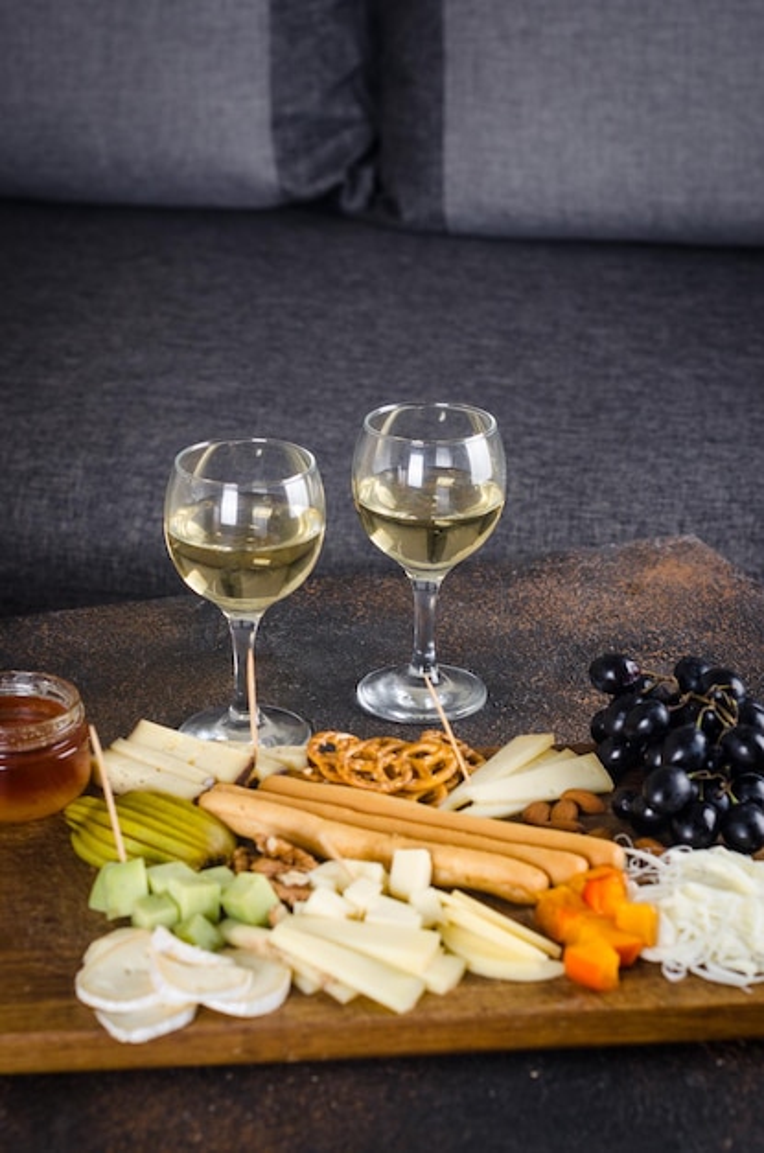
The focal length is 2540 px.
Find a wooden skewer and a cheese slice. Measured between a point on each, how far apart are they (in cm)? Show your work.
Wooden skewer: at (107, 794), depth ~ 116.9 cm
Cheese slice: at (542, 781), depth ~ 121.6 cm
Gap across the image ~ 20.3 cm
Depth gap = 121.6 - 116.9 = 4.7 cm
Total distance = sqrt(gap across the image**2 + depth gap**2) = sqrt(20.3**2 + 4.7**2) = 20.8 cm
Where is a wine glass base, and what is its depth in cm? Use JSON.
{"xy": [242, 728], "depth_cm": 130.1}
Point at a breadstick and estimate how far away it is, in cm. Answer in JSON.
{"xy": [451, 818], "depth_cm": 117.8}
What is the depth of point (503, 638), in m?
1.41
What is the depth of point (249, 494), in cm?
122.3
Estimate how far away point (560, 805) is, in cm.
119.8
